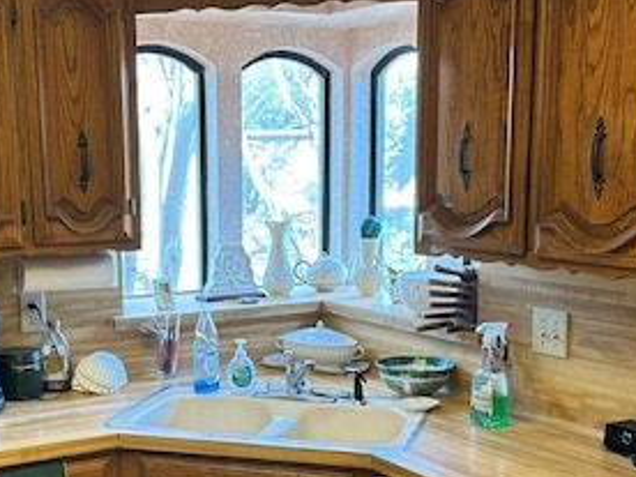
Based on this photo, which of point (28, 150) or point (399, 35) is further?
point (399, 35)

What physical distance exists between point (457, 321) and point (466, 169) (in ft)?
1.83

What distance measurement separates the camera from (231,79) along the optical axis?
373cm

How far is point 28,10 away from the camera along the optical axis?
2.86m

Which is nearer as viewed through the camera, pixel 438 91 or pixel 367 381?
pixel 438 91

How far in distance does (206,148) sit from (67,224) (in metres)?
0.85

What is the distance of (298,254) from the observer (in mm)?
3830

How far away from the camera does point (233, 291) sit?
362 cm

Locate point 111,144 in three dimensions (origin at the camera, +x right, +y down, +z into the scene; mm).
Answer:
(-574, -262, 3031)

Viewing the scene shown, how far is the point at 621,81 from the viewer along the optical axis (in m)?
2.33

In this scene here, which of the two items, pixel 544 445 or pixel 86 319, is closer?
pixel 544 445

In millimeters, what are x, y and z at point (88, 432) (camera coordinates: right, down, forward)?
(-585, 493, 2720)

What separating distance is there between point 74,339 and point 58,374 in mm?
157

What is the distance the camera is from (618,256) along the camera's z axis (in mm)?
2353

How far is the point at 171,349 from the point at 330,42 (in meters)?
1.26

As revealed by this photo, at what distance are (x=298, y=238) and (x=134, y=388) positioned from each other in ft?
3.17

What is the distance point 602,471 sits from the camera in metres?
2.44

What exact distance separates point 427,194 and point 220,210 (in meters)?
1.08

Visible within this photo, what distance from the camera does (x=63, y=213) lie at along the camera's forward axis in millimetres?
2965

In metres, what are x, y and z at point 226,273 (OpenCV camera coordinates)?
(-0.30, 0.12, 3.64)

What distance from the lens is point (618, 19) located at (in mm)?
2327
